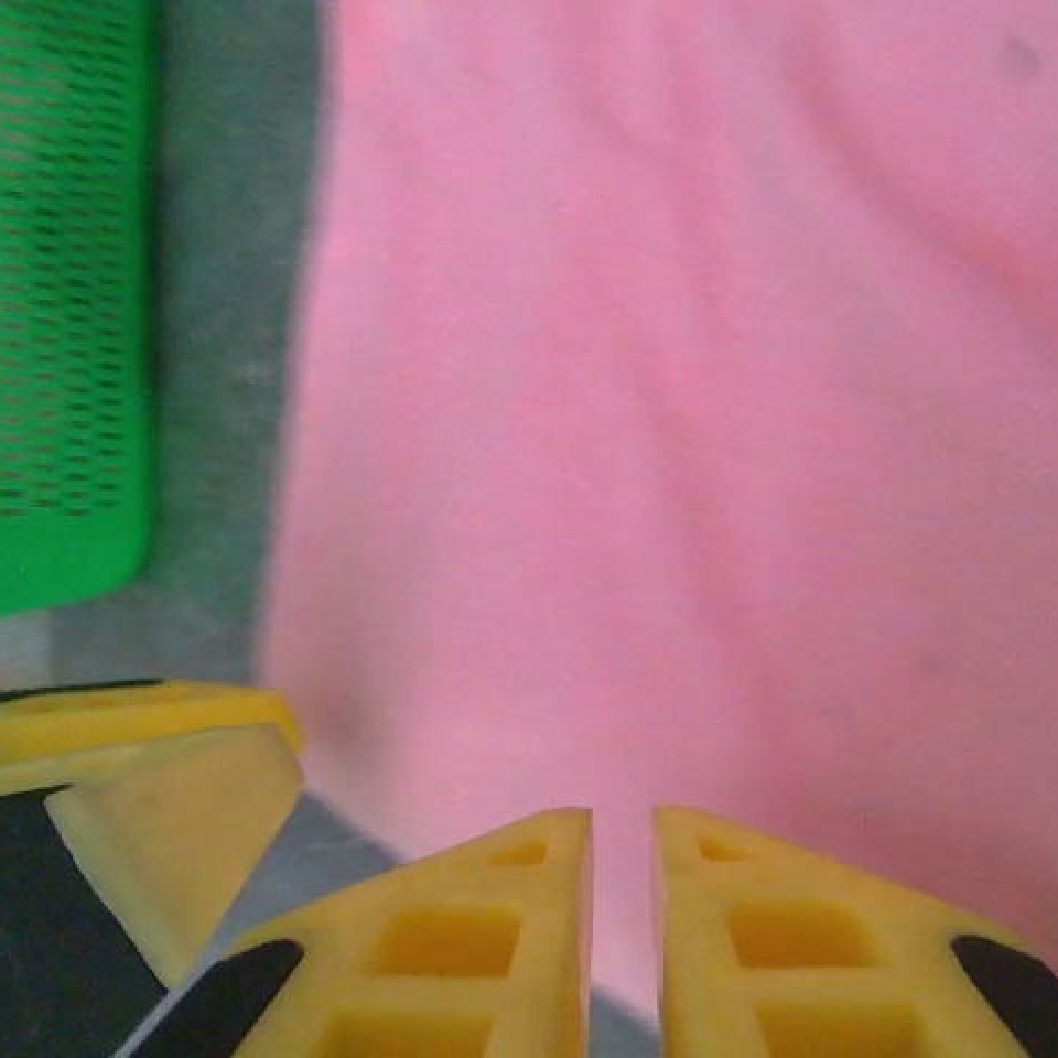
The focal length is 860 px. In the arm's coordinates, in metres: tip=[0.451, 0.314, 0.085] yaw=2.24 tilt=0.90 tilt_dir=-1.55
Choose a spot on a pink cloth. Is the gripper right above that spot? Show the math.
Pink cloth: pixel (803, 417)
Spot straight below the gripper: (908, 749)
Offset right in the image ≈ -0.018 m
Offset up in the image ≈ 0.056 m
Image right, in the arm's axes = (cos(yaw), sin(yaw)) = (cos(2.24), sin(2.24)) = (-0.620, 0.784)
Image up, in the arm's axes = (-sin(yaw), cos(yaw)) = (-0.784, -0.620)
Move = offset right · image right + offset up · image up = -0.018 · (-0.620, 0.784) + 0.056 · (-0.784, -0.620) = (-0.033, -0.049) m
Goal = tip + move = (0.451, 0.314) + (-0.033, -0.049) = (0.418, 0.265) m
Length of the move = √((-0.033)² + (-0.049)²) = 0.059 m
Lined up (within 0.02 m)? 0.059 ≥ 0.02, so no
